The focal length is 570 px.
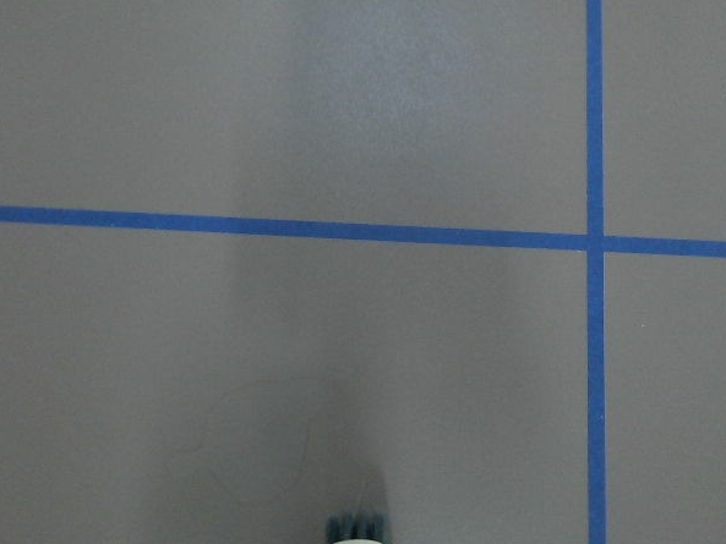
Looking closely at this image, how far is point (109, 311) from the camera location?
0.341 meters

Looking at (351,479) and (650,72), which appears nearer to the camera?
(351,479)

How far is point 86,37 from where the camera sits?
1.190 ft

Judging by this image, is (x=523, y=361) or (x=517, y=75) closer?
(x=523, y=361)

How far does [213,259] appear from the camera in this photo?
1.130 ft

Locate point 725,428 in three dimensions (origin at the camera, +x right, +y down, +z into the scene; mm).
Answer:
(211, 92, 328)

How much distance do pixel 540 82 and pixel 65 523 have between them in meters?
0.388

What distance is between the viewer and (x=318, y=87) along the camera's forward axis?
1.170 ft

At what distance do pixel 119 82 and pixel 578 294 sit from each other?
31.4cm

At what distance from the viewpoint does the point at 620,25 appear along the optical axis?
359mm

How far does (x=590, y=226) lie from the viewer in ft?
1.128

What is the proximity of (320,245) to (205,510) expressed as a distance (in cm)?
16.7

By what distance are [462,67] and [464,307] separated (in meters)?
0.152

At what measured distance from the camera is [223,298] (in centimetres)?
34.1

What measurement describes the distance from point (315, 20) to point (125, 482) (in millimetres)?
304

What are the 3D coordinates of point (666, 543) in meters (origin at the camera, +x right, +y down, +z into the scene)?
(0.173, 0.155, 0.320)

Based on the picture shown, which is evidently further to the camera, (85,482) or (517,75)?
(517,75)

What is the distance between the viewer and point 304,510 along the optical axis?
0.325m

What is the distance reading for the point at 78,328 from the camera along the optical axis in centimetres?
34.0

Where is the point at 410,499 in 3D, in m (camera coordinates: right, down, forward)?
(0.027, 0.130, 0.325)

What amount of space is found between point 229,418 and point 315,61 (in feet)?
0.743
